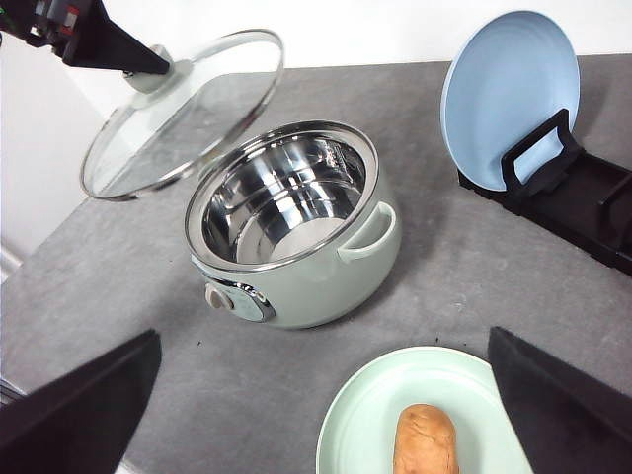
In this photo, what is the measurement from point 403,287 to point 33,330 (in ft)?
1.89

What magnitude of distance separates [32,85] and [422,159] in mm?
1279

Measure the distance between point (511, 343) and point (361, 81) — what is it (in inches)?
31.89

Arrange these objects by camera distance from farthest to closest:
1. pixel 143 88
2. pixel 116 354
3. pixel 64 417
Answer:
pixel 143 88, pixel 116 354, pixel 64 417

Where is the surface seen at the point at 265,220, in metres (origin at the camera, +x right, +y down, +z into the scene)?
(-0.080, -0.020, 0.602)

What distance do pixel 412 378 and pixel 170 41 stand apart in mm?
1031

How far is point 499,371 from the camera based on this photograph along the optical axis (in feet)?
0.36

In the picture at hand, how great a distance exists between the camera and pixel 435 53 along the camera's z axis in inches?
32.25

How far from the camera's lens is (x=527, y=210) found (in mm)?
524

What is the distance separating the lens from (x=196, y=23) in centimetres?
102.9

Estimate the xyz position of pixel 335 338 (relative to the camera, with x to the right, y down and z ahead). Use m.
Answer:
(0.012, 0.118, 0.513)

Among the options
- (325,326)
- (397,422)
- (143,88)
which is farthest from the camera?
(325,326)

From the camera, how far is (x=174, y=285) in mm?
656

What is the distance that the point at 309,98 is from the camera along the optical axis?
2.881 ft

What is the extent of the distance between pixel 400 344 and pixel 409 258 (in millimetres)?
115

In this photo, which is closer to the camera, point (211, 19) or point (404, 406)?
point (404, 406)

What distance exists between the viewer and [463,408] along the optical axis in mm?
415

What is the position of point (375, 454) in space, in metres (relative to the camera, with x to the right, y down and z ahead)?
(0.047, 0.202, 0.414)

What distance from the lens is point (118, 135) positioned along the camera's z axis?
45.6 centimetres

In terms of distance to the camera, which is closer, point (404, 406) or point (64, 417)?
point (64, 417)

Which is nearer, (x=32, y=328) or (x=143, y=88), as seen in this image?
(x=143, y=88)

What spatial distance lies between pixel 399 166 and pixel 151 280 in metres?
0.41

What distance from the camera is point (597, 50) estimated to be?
687 millimetres
